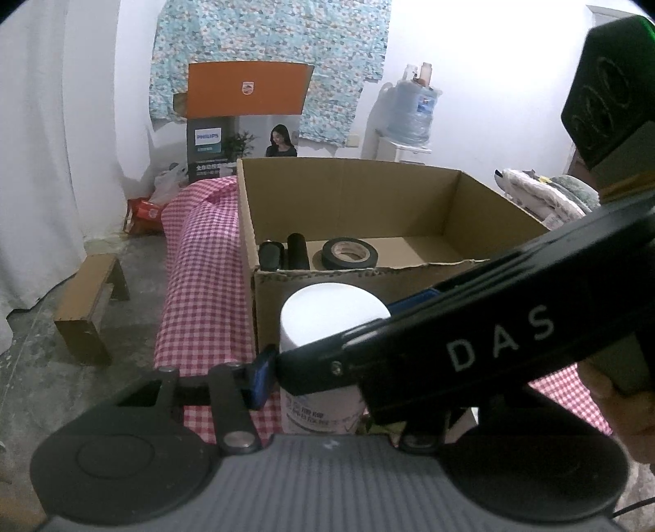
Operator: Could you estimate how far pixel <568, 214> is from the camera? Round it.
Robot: Approx. 58 centimetres
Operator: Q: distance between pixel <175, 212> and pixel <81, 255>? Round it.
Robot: Approx. 86 centimetres
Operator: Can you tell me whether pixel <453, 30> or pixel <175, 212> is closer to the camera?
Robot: Pixel <175, 212>
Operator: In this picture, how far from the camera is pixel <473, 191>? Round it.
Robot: Approx. 37 centimetres
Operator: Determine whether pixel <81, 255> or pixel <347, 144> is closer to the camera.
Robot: Pixel <81, 255>
